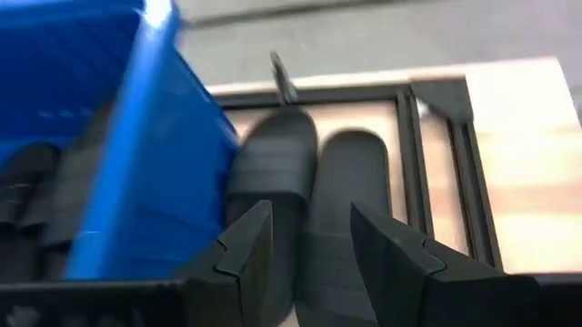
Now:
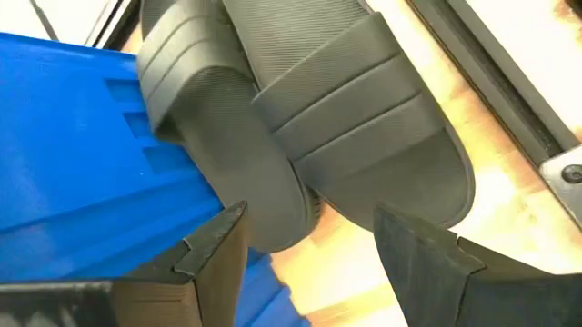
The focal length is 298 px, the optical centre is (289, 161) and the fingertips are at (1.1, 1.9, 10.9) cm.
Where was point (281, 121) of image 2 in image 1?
[310, 254]
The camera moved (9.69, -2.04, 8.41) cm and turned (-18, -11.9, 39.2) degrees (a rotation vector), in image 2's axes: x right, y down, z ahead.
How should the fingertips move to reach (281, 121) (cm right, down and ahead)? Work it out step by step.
Same point in image 1: (310, 254)
Lens distortion: small
Without the rotation = (310, 254) rotated by (18, 11.9, -39.2) degrees = (393, 111)
Disparity in x = 393 − 281 = 112 px
Pixels from centre = 393 − 289 = 104 px
Depth = (focal length × move right − pixels from centre × move ahead) ÷ disparity = (298 × 9.69 − 104 × 8.41) ÷ 112 = (2887.62 − 874.64) ÷ 112 = 2012.98 ÷ 112 = 18.0 cm
Right of the camera = (x − centre x) × depth ÷ focal length = (281 − 289) × 18.0 ÷ 298 = -0.5 cm
Down from the camera = (y − centre y) × depth ÷ focal length = (121 − 161) × 18.0 ÷ 298 = -2.4 cm
Offset = (right, down, depth) − fingertips = (-0.5, -2.4, 18.0) − (1.1, 1.9, 10.9) = (-1.6, -4.3, 7.1) cm
Between the fingers? no
